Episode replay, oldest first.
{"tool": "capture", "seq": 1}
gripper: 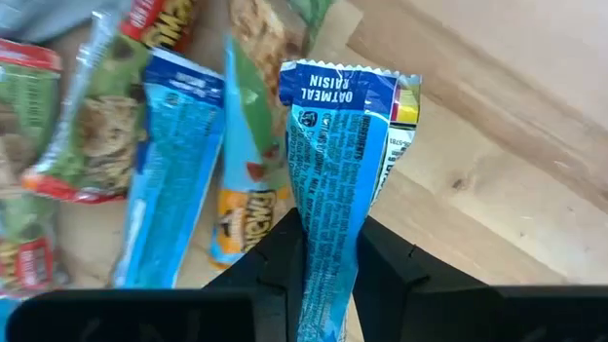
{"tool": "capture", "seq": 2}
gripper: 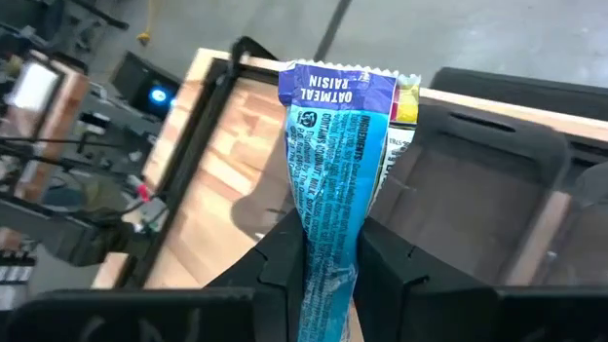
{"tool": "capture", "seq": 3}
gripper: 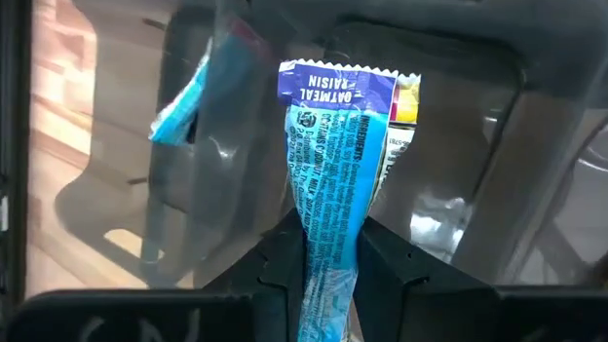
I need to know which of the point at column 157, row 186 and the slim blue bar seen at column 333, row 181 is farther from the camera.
The point at column 157, row 186 is deeper.
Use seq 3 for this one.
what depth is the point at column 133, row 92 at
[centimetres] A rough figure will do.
I'd estimate 31cm.
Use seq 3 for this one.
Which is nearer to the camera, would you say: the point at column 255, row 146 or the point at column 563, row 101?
the point at column 563, row 101
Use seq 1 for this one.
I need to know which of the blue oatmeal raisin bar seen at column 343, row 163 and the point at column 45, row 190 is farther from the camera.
the point at column 45, row 190
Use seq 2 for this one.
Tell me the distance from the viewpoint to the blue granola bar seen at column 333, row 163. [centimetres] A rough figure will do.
That's 8cm.
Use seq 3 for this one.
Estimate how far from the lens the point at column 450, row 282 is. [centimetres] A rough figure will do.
I'd say 6cm.
